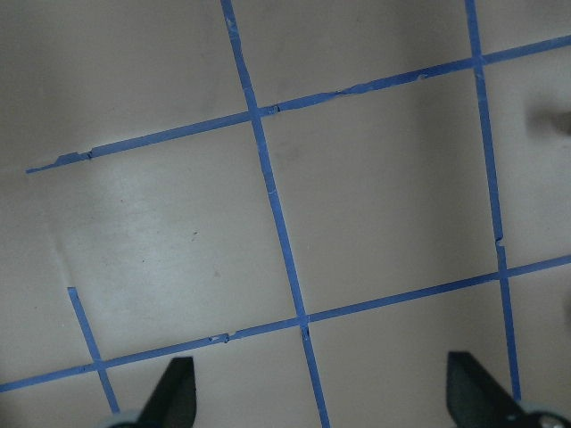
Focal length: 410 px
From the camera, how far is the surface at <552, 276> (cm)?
48.7 cm

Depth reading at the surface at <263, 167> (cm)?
44.7 cm

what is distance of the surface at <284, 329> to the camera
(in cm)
49.1 cm

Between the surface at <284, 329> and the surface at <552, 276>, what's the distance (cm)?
32.2 cm

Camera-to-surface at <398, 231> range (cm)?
46.8 cm

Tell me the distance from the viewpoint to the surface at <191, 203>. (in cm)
45.3 cm

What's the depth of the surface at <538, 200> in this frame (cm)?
46.4 cm

